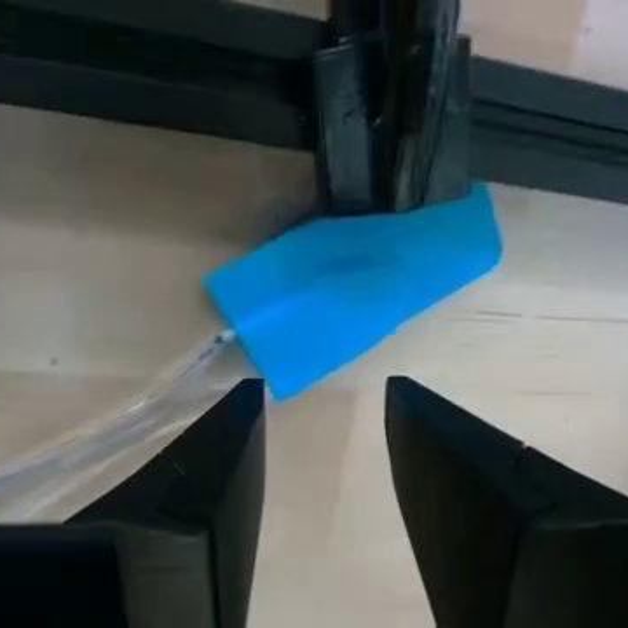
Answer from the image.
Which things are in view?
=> A blue flat piece with a clear handle, black bars, dark gripper jaws and a pale wooden surface.
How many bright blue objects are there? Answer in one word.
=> One
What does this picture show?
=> A blue spatula-like piece with a clear handle lies on a pale wooden surface beside a black bar, with two dark gripper jaws at the bottom of the view.
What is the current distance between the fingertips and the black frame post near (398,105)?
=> 5.5 centimetres
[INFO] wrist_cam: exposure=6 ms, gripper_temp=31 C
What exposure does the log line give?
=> 6 ms
